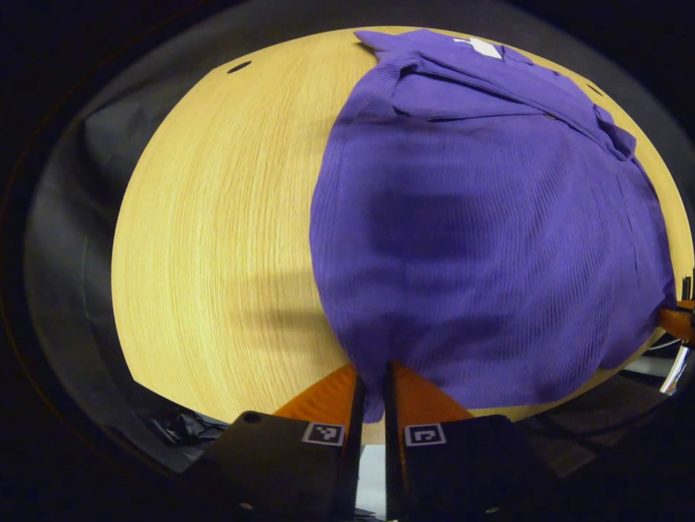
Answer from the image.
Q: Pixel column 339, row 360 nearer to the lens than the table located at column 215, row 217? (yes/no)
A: Yes.
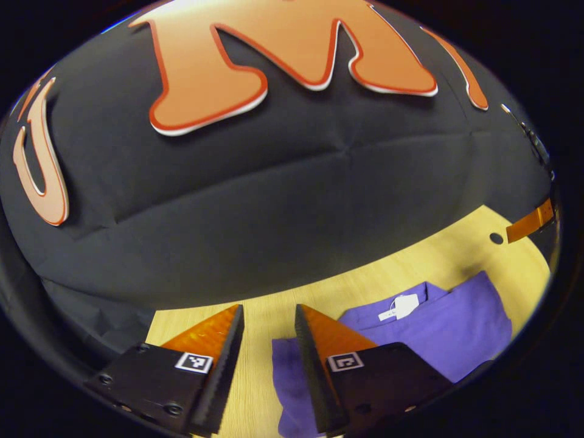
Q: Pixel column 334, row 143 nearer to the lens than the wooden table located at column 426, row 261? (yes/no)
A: Yes.
